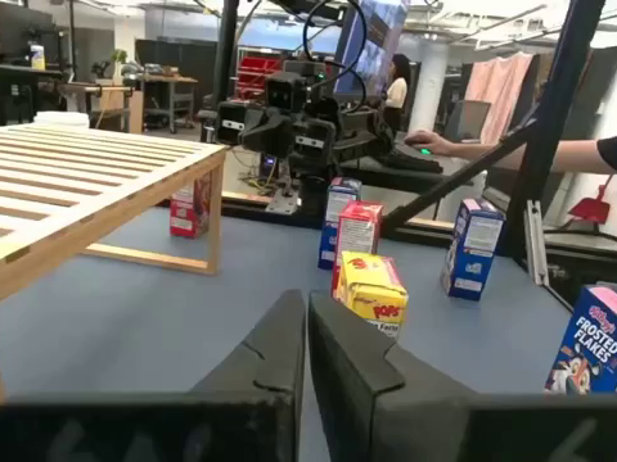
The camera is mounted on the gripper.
the red box at (x=360, y=217) lateral position vs fingertips ... Right: 8.7 cm.
the yellow box at (x=372, y=293) L/R ... Right.
TCP to the red box at (x=360, y=217) along tool axis ... 32.7 cm.
the yellow box at (x=372, y=293) distance along gripper axis ... 15.1 cm.
